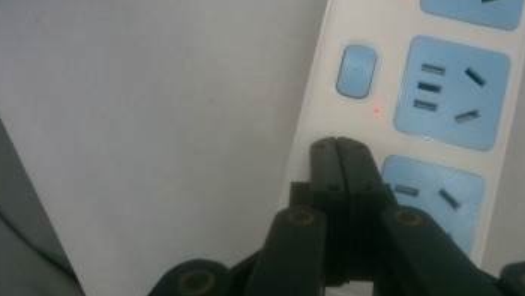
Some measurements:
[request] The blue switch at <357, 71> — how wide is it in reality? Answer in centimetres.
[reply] The blue switch at <357, 71>: about 1 centimetre.
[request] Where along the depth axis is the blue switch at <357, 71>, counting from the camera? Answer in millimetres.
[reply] 111 millimetres, roughly.
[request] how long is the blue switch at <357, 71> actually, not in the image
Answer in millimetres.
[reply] Roughly 18 millimetres at its longest.
